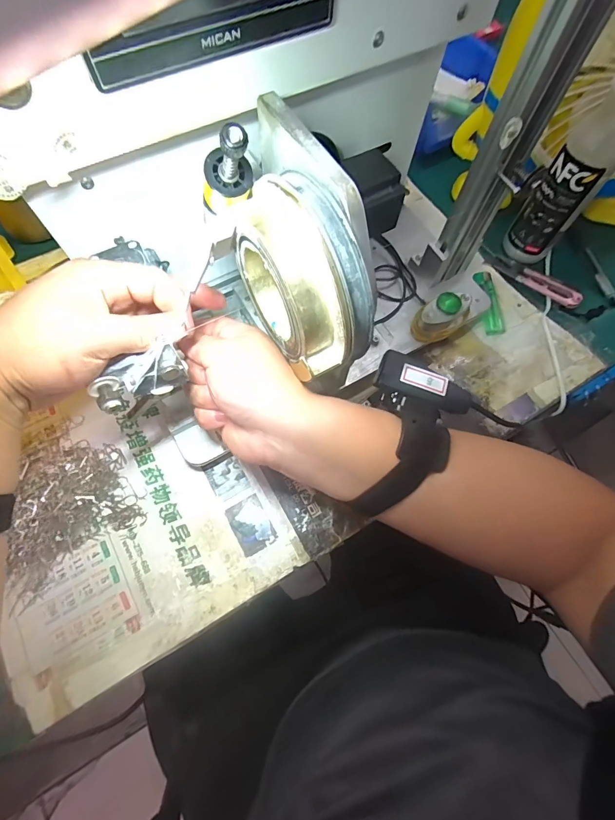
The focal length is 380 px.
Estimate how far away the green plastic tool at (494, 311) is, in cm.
41.5
